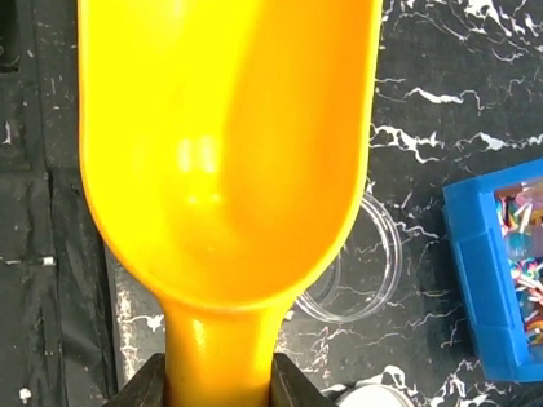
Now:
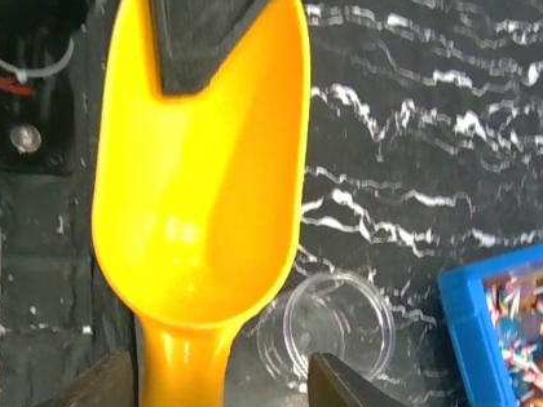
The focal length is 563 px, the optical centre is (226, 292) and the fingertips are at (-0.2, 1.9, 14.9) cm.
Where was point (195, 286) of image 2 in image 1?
[218, 241]
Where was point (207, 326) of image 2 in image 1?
[247, 307]
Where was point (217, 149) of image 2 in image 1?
[226, 38]
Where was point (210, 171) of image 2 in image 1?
[215, 73]
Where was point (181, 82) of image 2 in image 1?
out of view
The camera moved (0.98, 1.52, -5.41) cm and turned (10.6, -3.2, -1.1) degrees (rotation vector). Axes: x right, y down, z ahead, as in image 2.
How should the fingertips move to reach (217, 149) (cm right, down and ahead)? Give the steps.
Match in image 1: (226, 38)
Lens distortion: small
Without the rotation = (226, 38) rotated by (-10.6, 3.2, 1.1) degrees = (260, 155)
Shift in x = 260 − 217 = 43 px
Pixels from centre = 260 − 226 = 34 px
Depth = (focal length × move right − pixels from centre × move ahead) / shift = (563 × 0.98 − 34 × (-5.41)) / 43 = (551.74 − (-183.94)) / 43 = 735.68 / 43 = 17.1 cm
Right of the camera = (x − centre x) × depth / focal length = (217 − 226) × 17.1 / 563 = -0.3 cm
Down from the camera = (y − centre y) × depth / focal length = (149 − 292) × 17.1 / 563 = -4.3 cm
Offset = (right, down, depth) − fingertips = (-0.3, -4.3, 17.1) − (-0.2, 1.9, 14.9) = (-0.1, -6.2, 2.2) cm
Between the fingers? no
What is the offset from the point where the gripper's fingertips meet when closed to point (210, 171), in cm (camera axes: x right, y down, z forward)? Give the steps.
Match in image 1: (215, 73)
Lens distortion: small
Without the rotation = (215, 73) rotated by (-10.6, 3.2, 1.1) degrees = (249, 186)
Shift in x = 249 − 210 = 39 px
Pixels from centre = 249 − 226 = 23 px
Depth = (focal length × move right − pixels from centre × move ahead) / shift = (563 × 0.98 − 23 × (-5.41)) / 39 = (551.74 − (-124.43)) / 39 = 676.17 / 39 = 17.3 cm
Right of the camera = (x − centre x) × depth / focal length = (210 − 226) × 17.3 / 563 = -0.5 cm
Down from the camera = (y − centre y) × depth / focal length = (171 − 292) × 17.3 / 563 = -3.7 cm
Offset = (right, down, depth) − fingertips = (-0.5, -3.7, 17.3) − (-0.2, 1.9, 14.9) = (-0.3, -5.6, 2.4) cm
Between the fingers? no
